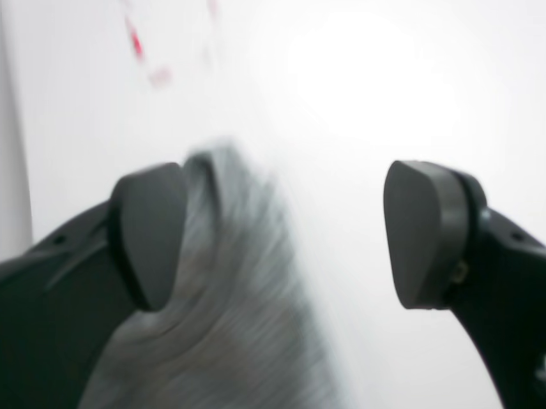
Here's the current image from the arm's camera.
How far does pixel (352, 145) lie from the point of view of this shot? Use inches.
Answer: Roughly 8.4 in
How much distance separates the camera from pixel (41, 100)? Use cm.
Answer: Roughly 34.4 cm
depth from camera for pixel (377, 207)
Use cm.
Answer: Roughly 20.6 cm
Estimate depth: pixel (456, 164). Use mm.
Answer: Roughly 188 mm
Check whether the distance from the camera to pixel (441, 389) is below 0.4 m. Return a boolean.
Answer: True
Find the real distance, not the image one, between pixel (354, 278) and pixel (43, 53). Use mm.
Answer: Roughly 361 mm
